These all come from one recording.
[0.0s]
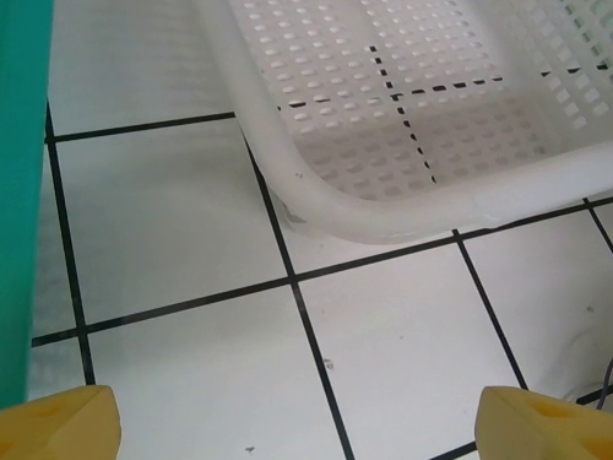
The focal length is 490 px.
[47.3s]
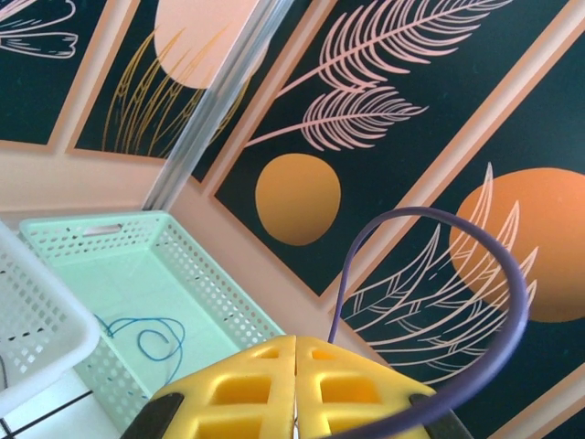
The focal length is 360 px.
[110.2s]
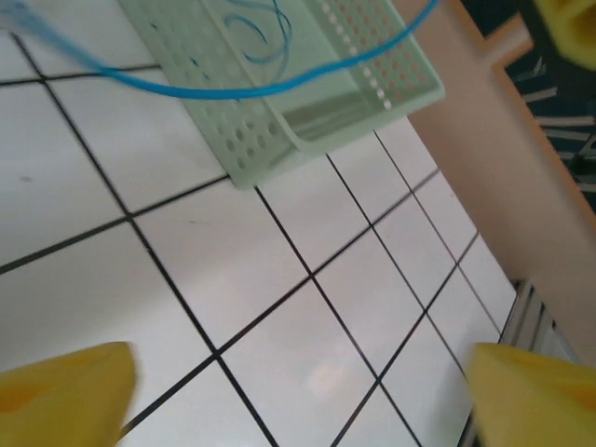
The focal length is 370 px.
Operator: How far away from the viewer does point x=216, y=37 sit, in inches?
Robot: 8.7
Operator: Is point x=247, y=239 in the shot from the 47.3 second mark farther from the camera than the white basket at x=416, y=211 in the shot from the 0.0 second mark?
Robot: yes
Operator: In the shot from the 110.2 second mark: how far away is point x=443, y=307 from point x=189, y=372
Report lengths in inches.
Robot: 10.9
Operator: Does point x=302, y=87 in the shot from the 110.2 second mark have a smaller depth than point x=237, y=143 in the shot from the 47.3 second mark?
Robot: yes
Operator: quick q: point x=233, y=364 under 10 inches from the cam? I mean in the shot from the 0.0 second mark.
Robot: yes
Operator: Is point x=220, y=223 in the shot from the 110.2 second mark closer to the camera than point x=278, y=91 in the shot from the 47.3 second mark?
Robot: yes
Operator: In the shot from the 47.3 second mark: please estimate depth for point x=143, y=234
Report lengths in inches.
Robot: 24.9
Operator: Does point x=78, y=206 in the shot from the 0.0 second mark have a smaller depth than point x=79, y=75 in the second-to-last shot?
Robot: yes
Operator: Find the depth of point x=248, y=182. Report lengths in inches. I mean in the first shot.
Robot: 10.1
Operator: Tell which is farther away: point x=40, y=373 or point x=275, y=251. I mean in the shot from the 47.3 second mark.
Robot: point x=275, y=251
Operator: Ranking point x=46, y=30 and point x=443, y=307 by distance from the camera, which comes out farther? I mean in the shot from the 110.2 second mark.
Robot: point x=443, y=307
